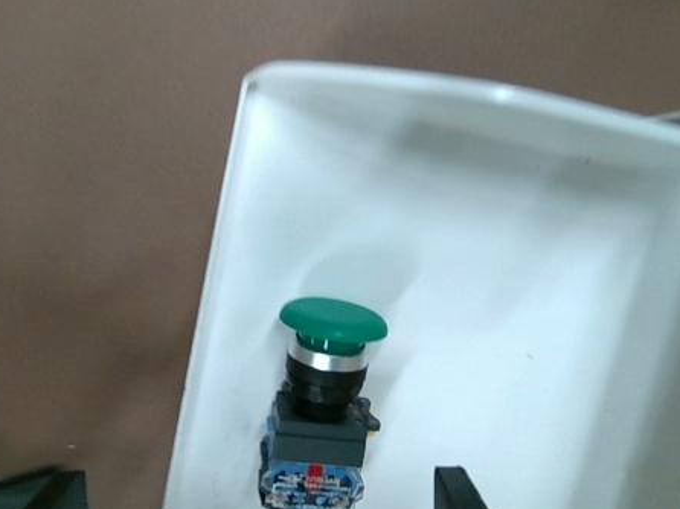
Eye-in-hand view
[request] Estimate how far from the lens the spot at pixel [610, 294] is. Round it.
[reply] 25 centimeters
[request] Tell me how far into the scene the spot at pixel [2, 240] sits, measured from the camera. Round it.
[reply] 29 centimeters
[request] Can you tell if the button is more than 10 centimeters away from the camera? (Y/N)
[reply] Y
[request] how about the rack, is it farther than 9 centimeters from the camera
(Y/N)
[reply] rack not visible
